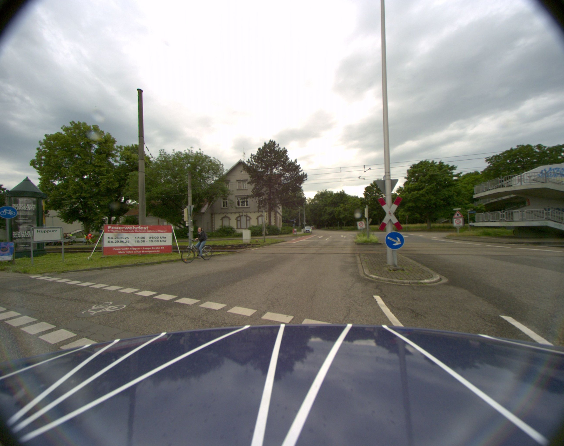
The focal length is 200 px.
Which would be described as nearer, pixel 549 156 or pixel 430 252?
pixel 430 252

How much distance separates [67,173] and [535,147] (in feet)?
264

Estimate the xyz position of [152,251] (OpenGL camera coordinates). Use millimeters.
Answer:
(-7959, -1583, -12079)

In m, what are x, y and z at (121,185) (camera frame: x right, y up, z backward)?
(-32.39, 7.93, -39.64)

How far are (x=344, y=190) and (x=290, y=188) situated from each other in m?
43.3

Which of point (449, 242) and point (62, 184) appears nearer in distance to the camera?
point (449, 242)

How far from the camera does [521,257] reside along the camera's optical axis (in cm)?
970

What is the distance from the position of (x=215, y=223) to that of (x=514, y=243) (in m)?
39.8

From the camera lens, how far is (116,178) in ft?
124

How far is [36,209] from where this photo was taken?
13.1m

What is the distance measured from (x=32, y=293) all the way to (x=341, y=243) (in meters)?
18.2

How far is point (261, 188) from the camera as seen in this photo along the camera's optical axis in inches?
1546

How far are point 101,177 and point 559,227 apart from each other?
57.9 m

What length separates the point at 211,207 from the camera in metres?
39.8

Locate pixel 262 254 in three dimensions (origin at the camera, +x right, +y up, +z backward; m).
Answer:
(-1.37, -1.99, -13.39)

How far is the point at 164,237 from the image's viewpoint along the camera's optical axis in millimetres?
12312

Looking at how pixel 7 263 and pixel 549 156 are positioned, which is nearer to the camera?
pixel 7 263

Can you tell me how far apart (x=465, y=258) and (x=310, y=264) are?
25.3 ft

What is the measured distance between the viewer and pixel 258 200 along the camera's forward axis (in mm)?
35935

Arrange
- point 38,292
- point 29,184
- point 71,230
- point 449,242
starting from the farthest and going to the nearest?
point 71,230, point 449,242, point 29,184, point 38,292

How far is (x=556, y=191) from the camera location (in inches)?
579

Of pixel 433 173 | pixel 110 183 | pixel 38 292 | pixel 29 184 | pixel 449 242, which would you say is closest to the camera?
pixel 38 292

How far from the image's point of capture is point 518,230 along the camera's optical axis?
17.5 meters
